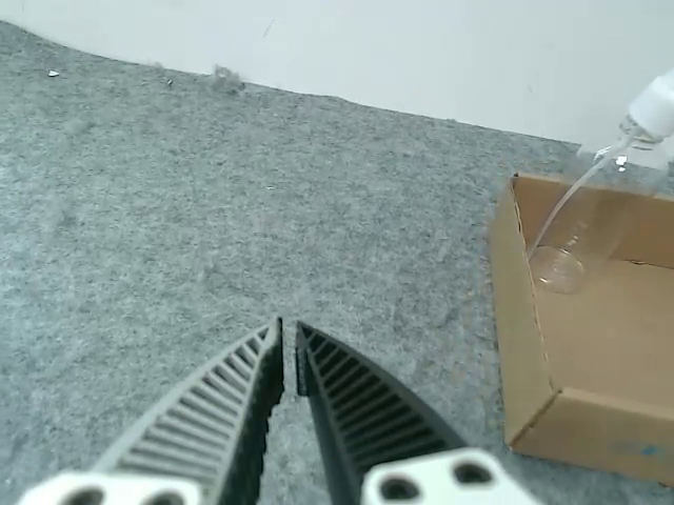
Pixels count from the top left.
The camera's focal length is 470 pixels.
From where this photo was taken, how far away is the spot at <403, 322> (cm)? Its depth is about 28.8 centimetres.
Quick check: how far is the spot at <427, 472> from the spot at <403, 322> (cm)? Looks like 21.8 centimetres.
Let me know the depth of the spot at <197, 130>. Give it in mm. 386 millimetres or so.
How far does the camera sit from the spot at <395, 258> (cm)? Roughly 31.5 centimetres from the viewpoint.
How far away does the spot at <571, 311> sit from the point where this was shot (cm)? Estimated at 31.2 centimetres.
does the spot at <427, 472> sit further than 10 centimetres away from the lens no
